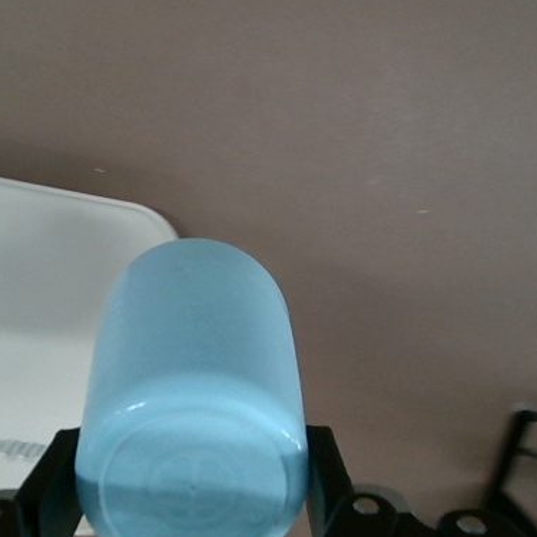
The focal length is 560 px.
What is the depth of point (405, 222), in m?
0.346
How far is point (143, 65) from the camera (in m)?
0.313
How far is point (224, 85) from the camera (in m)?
0.319
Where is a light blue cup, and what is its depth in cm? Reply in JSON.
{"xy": [192, 457], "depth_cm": 12.9}
